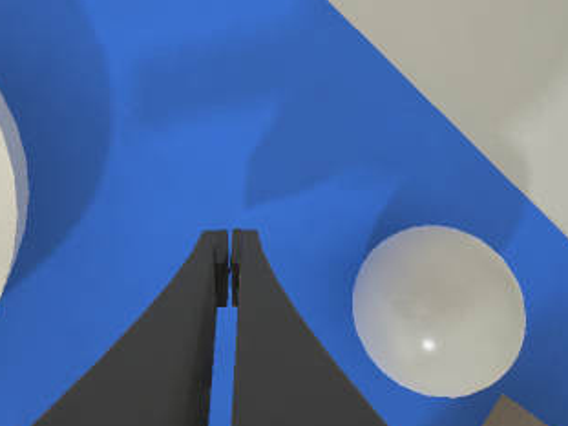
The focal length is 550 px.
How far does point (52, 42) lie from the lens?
0.123m

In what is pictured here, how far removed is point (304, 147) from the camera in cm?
15.1

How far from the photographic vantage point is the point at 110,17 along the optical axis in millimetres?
126

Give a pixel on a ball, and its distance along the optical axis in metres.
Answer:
(439, 311), 0.129 metres

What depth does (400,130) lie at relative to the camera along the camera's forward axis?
160 mm

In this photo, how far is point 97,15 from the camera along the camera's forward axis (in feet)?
0.409

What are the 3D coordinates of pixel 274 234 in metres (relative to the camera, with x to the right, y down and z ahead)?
(-0.003, 0.005, 0.153)

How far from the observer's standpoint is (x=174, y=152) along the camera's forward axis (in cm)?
13.9

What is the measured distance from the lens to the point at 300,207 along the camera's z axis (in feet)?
0.506

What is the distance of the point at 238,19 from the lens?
0.137 m
